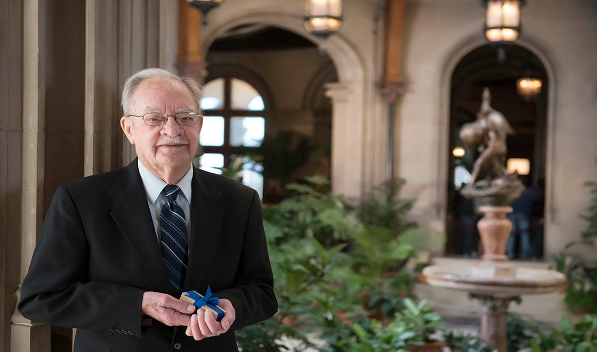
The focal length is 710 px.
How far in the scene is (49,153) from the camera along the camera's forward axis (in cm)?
250

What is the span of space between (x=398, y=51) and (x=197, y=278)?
35.5 feet

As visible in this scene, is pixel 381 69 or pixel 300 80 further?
pixel 300 80

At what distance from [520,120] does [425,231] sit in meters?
9.32

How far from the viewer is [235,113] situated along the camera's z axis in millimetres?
18016

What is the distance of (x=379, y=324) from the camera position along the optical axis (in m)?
5.02

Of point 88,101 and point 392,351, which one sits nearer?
point 88,101

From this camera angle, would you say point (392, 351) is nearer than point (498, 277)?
Yes

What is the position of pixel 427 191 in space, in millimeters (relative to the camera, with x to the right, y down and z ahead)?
(2256, 267, 12484)

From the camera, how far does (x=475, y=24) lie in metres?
12.4

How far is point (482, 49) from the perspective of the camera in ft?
53.4

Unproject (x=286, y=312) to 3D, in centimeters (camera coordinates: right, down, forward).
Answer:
(-8, 87, 453)

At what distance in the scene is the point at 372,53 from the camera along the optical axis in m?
12.6

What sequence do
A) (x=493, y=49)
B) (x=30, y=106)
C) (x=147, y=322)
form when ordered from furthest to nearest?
1. (x=493, y=49)
2. (x=30, y=106)
3. (x=147, y=322)

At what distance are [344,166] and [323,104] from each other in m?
4.93

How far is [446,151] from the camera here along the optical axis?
500 inches

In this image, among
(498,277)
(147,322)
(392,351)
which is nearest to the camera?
(147,322)

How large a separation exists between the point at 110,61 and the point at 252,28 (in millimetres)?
14285

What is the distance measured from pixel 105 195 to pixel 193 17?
846cm

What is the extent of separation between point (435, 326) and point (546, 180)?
787 cm

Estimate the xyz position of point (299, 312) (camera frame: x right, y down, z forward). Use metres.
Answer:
(0.01, 0.86, 4.49)

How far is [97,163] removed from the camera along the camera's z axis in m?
2.48

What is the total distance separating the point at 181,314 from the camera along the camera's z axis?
1.95m
